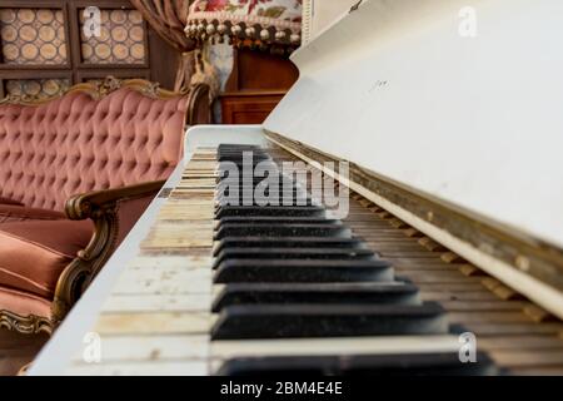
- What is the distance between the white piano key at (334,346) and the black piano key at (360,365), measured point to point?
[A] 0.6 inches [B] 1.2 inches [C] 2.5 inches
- A
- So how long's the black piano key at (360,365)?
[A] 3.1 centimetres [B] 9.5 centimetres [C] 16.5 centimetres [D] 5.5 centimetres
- B
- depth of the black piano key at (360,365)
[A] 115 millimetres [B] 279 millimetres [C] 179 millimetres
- B
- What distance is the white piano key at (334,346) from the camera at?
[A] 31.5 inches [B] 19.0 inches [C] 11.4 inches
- C
